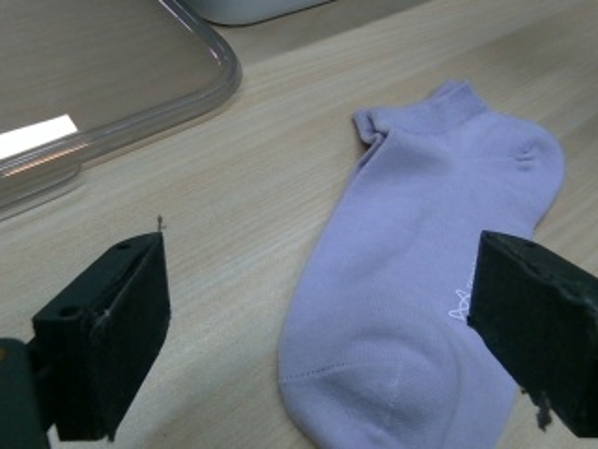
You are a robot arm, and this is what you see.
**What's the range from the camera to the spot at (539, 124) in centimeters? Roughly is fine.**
23 cm.

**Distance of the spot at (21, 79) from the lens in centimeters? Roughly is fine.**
18 cm.

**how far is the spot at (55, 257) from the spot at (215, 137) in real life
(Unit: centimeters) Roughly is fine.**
8 cm.

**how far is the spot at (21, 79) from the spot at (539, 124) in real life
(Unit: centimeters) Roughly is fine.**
27 cm.

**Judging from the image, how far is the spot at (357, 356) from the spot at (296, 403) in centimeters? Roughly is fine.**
3 cm.

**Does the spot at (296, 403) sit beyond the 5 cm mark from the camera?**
Yep.

